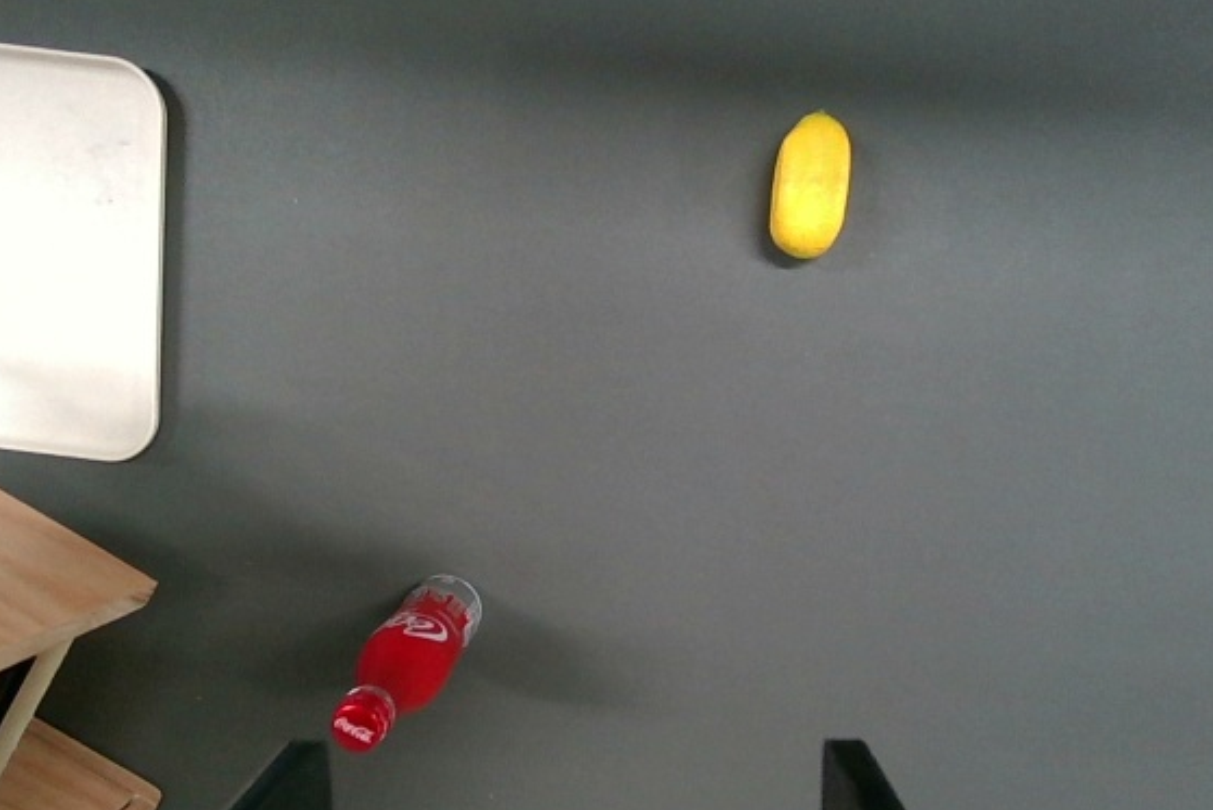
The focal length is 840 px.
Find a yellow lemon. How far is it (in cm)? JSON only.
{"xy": [810, 187], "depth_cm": 51.0}
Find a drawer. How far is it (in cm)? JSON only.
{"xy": [5, 578], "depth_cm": 36.5}
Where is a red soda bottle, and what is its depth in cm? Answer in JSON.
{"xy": [411, 656], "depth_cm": 47.9}
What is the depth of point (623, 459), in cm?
58.8
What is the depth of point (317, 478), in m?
0.593
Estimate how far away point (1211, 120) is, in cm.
54.8
